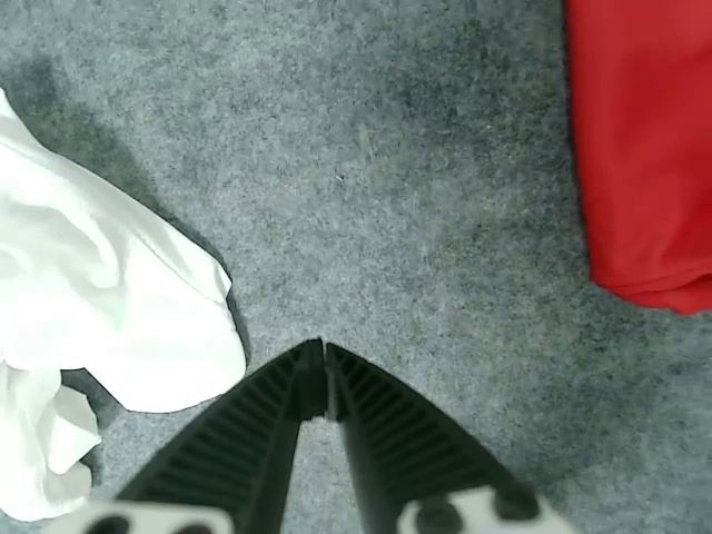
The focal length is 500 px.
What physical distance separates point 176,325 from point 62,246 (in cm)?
5.5

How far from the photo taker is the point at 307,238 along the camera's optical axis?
0.23 metres

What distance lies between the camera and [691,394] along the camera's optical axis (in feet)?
0.77

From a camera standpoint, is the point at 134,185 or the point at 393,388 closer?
the point at 393,388

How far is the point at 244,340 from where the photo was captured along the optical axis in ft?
0.78

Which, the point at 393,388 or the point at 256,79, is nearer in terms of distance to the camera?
the point at 393,388

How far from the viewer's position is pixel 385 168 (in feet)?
0.72

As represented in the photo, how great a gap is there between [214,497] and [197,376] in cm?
15.9

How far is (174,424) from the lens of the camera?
9.85 inches

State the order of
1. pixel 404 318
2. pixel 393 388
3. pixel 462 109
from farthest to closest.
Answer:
pixel 404 318
pixel 462 109
pixel 393 388

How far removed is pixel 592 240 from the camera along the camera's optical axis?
0.20 meters

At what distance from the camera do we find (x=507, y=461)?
0.809 feet

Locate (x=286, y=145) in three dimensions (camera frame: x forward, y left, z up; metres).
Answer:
(0.218, 0.029, 0.053)

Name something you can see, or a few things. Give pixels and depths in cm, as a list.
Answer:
- white shirt (100,302): 19.7 cm

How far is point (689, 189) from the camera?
0.614 ft

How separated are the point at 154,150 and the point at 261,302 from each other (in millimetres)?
82

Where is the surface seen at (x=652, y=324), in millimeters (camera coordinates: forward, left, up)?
(229, -135, -25)

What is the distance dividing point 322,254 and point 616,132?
128 millimetres
